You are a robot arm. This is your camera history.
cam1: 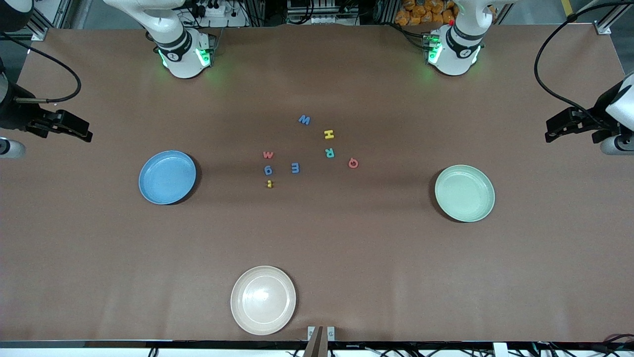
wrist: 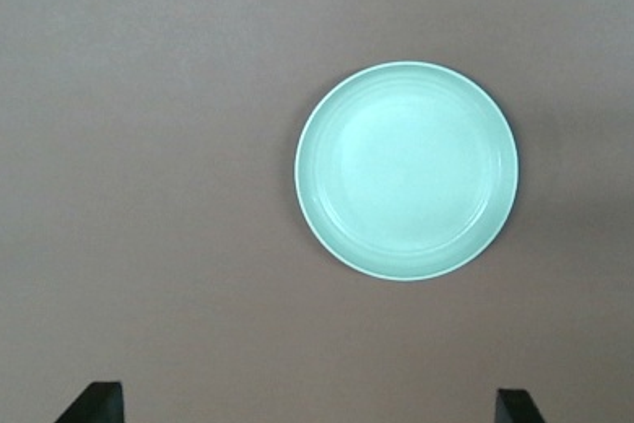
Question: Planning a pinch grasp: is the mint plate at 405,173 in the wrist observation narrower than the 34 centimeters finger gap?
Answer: yes

